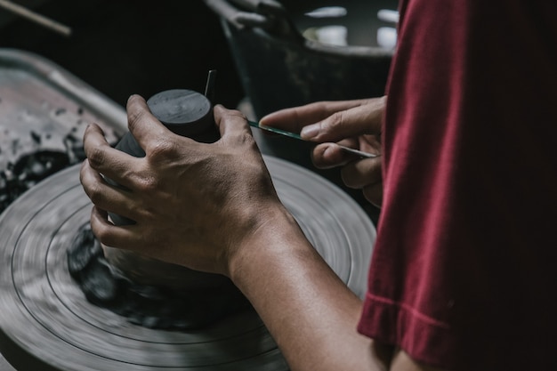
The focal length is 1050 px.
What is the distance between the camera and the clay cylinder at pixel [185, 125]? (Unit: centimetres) 83.9 centimetres.
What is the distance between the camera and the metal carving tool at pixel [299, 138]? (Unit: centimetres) 92.9 centimetres.
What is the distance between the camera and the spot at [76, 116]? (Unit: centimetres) 122.6 centimetres.
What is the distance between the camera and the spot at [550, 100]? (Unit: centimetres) 65.1 centimetres.
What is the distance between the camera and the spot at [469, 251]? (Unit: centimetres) 66.1 centimetres.
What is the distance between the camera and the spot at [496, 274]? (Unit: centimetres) 66.5 centimetres.
